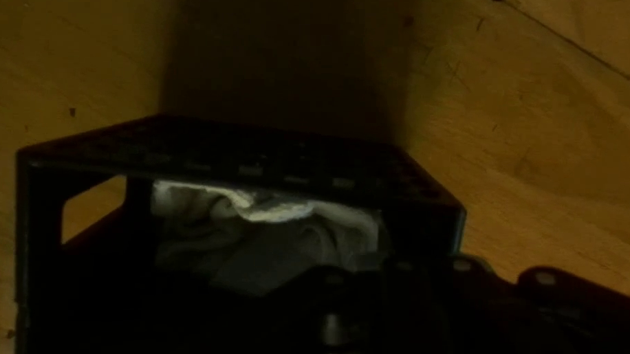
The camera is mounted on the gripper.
Let me know the depth of pixel (241, 106).
273 mm

camera to pixel (523, 177) distance pls
278 mm

In this picture, how far from the camera is pixel (47, 89)?
273 mm

Please report the distance between the lens and pixel (128, 5).
262 mm

